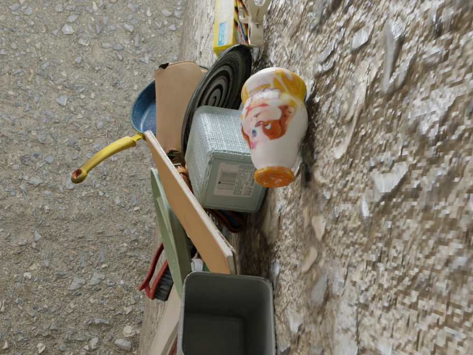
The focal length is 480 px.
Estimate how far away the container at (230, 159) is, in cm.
57.9
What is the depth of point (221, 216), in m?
0.66
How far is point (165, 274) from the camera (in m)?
0.94
